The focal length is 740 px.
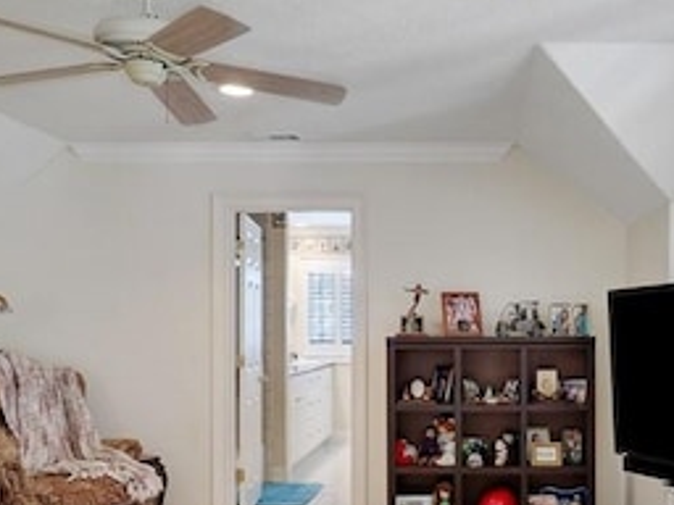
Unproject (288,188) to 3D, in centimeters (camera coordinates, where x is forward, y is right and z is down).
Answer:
(500, -28, -38)

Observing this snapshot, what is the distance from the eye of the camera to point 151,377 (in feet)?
16.3

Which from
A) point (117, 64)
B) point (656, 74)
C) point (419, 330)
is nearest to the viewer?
point (117, 64)

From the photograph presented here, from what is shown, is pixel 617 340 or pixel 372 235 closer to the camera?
pixel 617 340

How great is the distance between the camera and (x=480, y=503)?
4.43 metres

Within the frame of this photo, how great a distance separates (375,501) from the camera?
15.3ft

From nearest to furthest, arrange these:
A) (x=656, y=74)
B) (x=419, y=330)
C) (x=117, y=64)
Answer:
(x=117, y=64)
(x=656, y=74)
(x=419, y=330)

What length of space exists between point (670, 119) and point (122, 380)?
364cm

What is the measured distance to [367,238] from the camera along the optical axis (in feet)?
16.0

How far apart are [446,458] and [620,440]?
1663mm

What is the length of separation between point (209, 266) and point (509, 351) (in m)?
2.01

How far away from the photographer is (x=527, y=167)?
187 inches

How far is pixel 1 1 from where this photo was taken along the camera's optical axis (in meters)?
2.99

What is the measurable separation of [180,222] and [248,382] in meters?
1.16

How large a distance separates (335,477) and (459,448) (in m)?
2.49

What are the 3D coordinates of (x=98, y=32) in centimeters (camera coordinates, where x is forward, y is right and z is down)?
(260, -72, -66)

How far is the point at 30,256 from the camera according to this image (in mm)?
5204

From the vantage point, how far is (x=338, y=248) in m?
8.90

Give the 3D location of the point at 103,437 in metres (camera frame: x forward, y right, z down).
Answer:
(4.93, -1.48, 1.22)

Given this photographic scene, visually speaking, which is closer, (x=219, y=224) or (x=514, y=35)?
(x=514, y=35)

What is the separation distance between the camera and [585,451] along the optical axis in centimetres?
424

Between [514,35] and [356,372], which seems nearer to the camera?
[514,35]

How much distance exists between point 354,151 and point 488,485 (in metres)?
2.30
